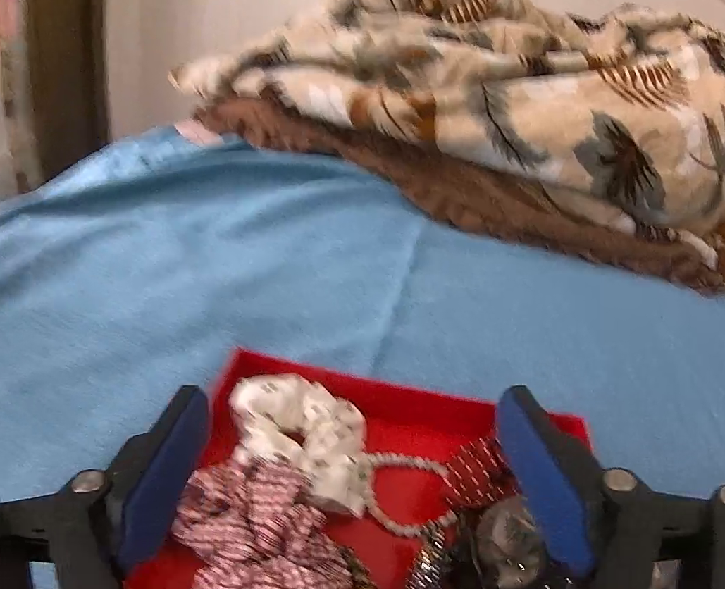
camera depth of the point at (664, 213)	0.46 m
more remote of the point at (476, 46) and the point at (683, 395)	the point at (476, 46)
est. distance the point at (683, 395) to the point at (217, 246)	0.49 m
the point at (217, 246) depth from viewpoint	0.43 m
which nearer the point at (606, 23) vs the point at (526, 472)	the point at (526, 472)
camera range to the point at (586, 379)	0.34 m
